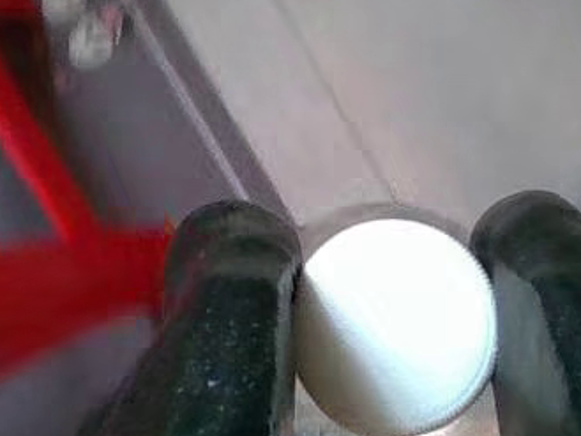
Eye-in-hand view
Q: Pick the nearer of the white-capped bottle at pixel <394, 330> and the spot at <249, 336>.
A: spot at <249, 336>
Q: From the viewpoint of this shot, is the spot at <525, 265> under 30 millimeters away? Reply YES or NO.
A: NO
Q: the camera and the bordered mat at pixel <149, 110> more than 300 millimeters apart? Reply YES or NO.
A: YES
Q: Which object lies further away from the lens, the spot at <578, 69> or the spot at <112, 78>?
A: spot at <112, 78>
Q: What is the distance between the camera and the spot at <414, 226> (mm)? Number only.
A: 91
Q: Compute the depth of the spot at <454, 352> in camera coordinates. I need it in mm. Number only.
A: 86
